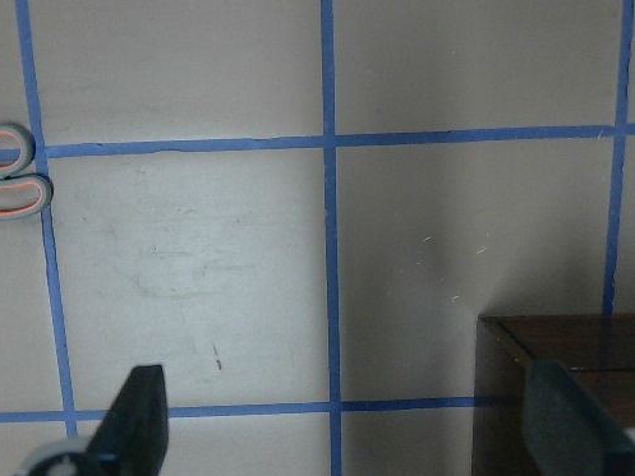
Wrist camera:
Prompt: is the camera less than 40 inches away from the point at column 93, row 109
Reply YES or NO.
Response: YES.

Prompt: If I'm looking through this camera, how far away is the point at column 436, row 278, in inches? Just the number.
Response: 20

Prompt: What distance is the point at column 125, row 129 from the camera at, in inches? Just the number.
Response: 19

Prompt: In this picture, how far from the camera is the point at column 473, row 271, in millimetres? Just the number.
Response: 510

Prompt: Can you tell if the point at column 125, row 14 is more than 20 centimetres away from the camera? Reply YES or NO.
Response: YES.

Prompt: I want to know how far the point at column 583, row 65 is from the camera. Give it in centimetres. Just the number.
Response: 49

